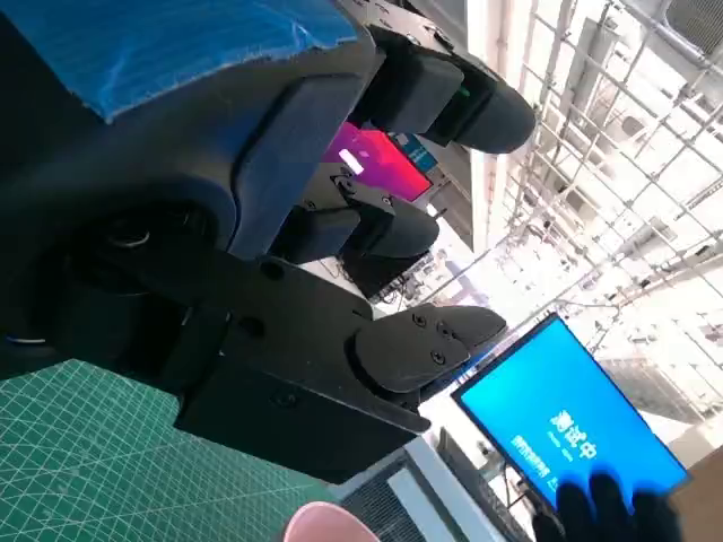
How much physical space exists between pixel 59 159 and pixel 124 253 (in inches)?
0.55

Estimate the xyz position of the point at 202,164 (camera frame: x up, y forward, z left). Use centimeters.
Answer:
(1.5, 6.1, 2.2)

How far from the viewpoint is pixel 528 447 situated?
45.43 inches

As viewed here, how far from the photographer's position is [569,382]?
115.3 centimetres

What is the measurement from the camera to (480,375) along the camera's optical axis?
116.0cm

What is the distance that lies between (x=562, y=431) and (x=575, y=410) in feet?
0.22

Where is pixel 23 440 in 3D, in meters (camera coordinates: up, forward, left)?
(-0.100, 0.262, 0.201)

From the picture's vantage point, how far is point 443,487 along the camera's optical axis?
1106mm

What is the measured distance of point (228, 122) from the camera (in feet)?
0.20

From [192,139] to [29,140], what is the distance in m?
0.02

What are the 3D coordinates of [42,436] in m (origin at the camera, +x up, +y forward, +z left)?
(-0.102, 0.275, 0.199)

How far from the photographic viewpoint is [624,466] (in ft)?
3.74

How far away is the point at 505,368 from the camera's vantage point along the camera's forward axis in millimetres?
1157

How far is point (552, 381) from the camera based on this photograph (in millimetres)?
1154

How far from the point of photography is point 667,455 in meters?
1.14
